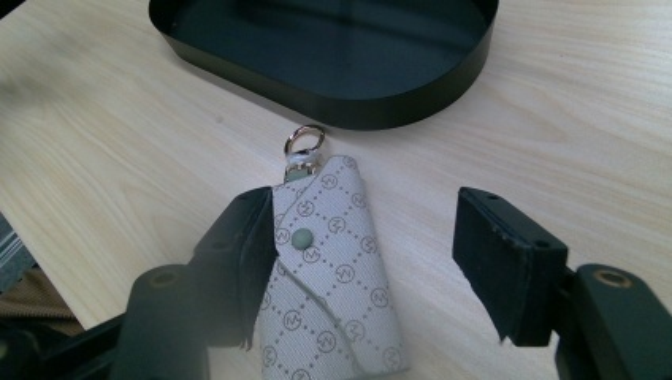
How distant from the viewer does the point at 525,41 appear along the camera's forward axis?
0.724 ft

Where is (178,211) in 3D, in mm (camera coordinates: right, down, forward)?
(-101, 13, 221)

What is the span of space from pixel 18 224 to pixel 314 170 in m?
0.23

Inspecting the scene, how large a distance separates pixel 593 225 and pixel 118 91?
0.36m

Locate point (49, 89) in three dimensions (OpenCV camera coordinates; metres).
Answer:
(-0.271, -0.097, 0.324)

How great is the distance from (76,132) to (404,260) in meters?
0.29

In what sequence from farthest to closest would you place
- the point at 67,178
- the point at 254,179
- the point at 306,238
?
the point at 67,178
the point at 254,179
the point at 306,238

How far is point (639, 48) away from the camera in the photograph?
0.20 metres

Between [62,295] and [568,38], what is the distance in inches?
13.92

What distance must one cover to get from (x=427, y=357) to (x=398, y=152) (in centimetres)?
10.9

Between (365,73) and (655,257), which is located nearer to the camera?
(655,257)

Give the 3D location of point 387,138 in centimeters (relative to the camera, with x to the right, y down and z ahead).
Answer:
(3.2, -3.2, 21.0)

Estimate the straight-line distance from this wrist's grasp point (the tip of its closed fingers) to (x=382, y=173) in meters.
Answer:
0.09

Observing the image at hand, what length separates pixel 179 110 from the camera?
26.7cm

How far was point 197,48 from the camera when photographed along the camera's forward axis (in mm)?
252

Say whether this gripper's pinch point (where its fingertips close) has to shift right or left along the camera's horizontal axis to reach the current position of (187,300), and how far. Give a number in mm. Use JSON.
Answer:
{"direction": "left", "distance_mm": 36}

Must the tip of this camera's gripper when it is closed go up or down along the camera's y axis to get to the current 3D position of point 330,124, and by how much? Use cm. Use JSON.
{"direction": "up", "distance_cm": 5.1}

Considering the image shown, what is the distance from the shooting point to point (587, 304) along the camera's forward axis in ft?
0.20

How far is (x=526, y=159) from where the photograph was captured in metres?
0.18

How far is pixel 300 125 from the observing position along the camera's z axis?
0.759 ft

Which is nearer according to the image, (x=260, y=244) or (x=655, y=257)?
(x=260, y=244)

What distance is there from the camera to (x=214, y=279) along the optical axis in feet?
0.23

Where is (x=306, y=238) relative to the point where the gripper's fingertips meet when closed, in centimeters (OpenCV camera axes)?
(-2.2, 1.4, 4.8)

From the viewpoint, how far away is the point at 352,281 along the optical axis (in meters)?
0.15

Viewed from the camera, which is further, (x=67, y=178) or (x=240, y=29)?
(x=240, y=29)

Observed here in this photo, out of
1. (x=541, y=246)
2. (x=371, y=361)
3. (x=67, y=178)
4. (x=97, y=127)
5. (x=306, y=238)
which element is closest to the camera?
(x=541, y=246)

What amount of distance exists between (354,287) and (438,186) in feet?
0.25
